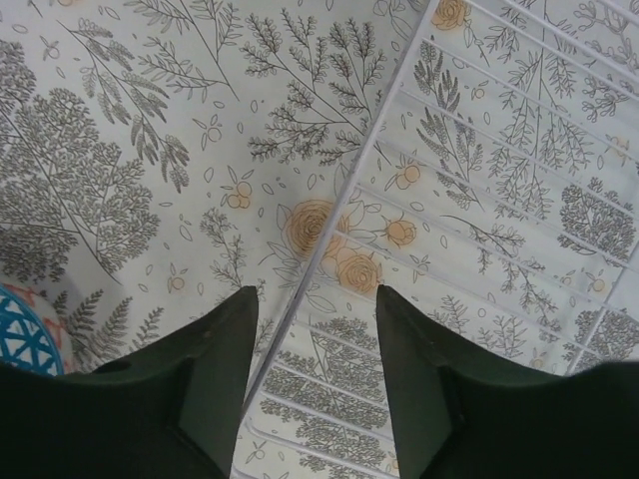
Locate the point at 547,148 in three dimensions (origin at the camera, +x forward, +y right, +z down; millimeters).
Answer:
(262, 154, -65)

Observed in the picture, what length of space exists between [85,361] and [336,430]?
173 mm

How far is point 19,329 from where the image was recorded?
8.99 inches

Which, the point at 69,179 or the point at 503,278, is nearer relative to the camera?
the point at 69,179

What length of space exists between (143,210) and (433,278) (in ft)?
0.63

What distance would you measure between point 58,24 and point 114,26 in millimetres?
30

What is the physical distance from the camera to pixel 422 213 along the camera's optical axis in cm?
25.9

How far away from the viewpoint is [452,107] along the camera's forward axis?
0.25 metres

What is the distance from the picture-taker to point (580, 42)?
253mm

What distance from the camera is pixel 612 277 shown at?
0.28 metres

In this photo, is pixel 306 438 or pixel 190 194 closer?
pixel 190 194

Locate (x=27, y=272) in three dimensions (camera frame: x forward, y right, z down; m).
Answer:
(0.234, -0.177, 0.018)

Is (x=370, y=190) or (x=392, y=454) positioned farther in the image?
(x=392, y=454)

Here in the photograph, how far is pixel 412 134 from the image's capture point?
250 millimetres

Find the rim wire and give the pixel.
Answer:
(332, 214)

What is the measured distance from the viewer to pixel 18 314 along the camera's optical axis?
22.5cm

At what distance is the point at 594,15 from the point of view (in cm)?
25.3

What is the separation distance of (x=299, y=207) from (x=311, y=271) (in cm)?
4.3
